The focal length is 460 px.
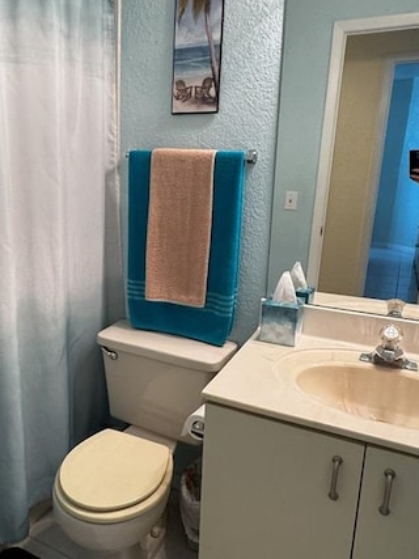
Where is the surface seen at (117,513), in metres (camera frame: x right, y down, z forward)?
(-0.27, 0.65, 1.28)

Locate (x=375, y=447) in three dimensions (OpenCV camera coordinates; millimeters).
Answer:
(339, 357, 1082)

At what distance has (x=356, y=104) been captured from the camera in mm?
1454

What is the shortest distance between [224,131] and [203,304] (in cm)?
60

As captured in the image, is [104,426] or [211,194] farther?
[104,426]

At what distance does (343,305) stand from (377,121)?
1.83ft

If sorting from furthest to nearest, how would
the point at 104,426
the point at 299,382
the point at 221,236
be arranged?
1. the point at 104,426
2. the point at 221,236
3. the point at 299,382

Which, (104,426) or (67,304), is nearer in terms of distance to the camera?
(67,304)

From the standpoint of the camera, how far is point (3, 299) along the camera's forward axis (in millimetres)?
1327

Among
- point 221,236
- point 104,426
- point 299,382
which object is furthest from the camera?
point 104,426

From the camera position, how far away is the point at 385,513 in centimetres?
110

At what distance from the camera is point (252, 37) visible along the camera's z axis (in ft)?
4.95

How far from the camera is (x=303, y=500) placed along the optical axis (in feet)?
3.83

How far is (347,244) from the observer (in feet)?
5.11

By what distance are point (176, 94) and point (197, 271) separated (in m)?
0.62

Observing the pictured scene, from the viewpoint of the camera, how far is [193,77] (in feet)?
5.17

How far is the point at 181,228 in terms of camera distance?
162 centimetres

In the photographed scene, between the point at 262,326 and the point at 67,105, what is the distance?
99 centimetres

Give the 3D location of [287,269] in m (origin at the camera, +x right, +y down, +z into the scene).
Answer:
(0.24, -0.04, 1.64)

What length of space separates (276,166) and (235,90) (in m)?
0.29

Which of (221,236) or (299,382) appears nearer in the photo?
(299,382)

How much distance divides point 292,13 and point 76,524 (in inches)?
64.0

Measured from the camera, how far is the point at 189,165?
1.57m
